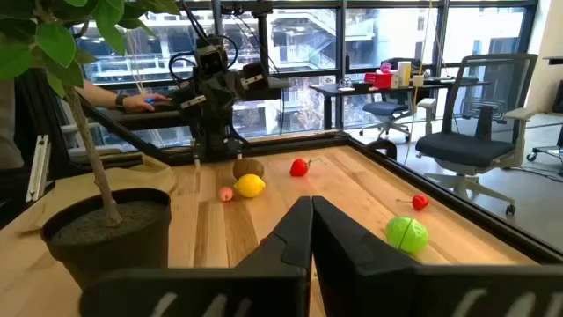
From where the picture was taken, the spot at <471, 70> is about 6.2 ft away.
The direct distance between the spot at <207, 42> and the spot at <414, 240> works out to 1.7 ft.
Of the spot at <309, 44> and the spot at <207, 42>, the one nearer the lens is the spot at <207, 42>.
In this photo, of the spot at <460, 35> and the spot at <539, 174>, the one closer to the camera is the spot at <539, 174>.
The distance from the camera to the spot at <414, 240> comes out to 1.2 ft.
